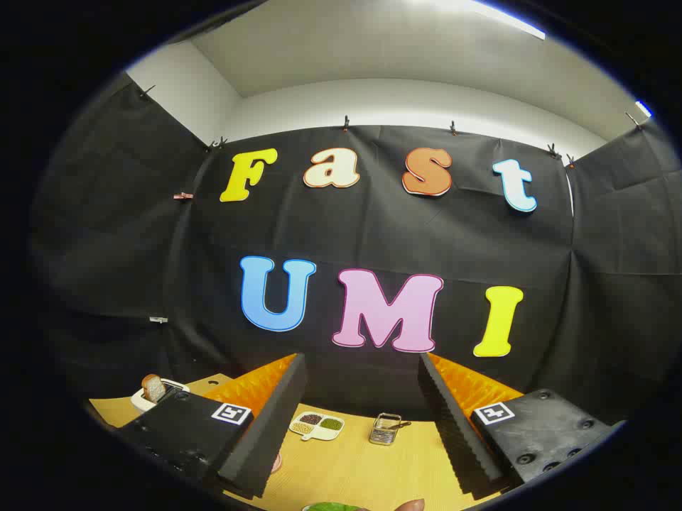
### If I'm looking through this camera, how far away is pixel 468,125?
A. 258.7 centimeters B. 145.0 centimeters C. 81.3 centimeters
C.

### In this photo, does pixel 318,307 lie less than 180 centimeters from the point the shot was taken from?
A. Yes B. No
A.

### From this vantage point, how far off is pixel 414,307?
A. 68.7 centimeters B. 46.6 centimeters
A.

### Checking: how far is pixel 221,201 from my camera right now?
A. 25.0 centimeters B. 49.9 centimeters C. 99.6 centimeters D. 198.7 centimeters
C.

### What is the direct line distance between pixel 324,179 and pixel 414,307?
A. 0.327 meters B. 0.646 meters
B.

